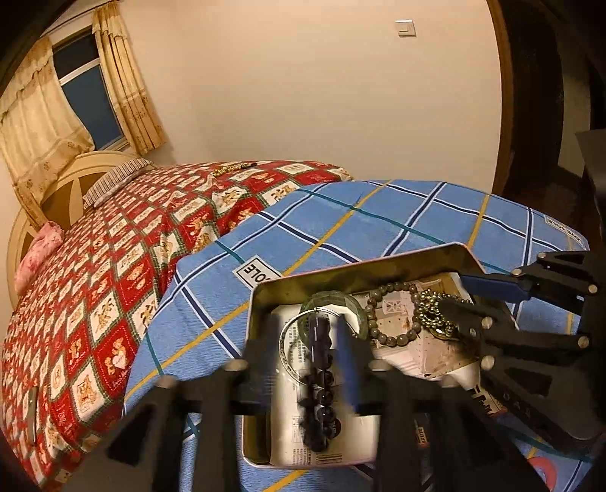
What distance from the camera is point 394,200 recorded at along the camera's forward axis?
0.306 meters

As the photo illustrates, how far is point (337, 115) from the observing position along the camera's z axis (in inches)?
45.49

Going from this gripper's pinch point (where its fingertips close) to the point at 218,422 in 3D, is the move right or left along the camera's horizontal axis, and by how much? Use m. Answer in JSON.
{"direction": "left", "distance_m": 0.025}

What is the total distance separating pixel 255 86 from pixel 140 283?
158.6 centimetres

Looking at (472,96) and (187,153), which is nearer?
(472,96)

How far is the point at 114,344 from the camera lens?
0.245 meters

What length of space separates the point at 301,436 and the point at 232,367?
110 mm

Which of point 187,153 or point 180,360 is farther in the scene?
point 187,153

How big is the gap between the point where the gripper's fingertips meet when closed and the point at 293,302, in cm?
9.5

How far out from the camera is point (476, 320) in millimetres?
105

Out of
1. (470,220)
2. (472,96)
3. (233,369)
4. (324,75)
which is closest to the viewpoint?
(233,369)

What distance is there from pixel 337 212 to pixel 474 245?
0.613 ft

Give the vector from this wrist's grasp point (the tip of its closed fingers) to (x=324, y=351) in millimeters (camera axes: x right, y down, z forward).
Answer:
(14, 29, 26)

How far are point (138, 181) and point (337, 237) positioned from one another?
4.838 feet

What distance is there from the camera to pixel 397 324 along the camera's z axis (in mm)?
191

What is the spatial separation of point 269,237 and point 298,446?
0.813ft

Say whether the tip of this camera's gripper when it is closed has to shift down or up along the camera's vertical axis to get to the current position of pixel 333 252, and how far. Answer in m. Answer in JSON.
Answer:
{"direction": "up", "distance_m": 0.045}

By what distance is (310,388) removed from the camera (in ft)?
0.464

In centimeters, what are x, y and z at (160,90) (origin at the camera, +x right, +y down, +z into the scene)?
(-135.6, -160.0, 142.4)

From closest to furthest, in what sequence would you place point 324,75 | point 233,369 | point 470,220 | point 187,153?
point 233,369
point 470,220
point 324,75
point 187,153

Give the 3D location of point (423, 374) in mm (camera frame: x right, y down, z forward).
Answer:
(94, 91, 152)

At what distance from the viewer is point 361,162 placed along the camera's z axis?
129.6 cm

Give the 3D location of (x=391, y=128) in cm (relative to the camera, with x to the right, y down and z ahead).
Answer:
(45.9, -70.4, 103.4)

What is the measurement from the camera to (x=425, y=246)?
242 mm

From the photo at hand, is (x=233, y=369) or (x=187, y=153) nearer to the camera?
(x=233, y=369)

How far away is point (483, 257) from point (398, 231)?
0.111 m

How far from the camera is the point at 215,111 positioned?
5.427 feet
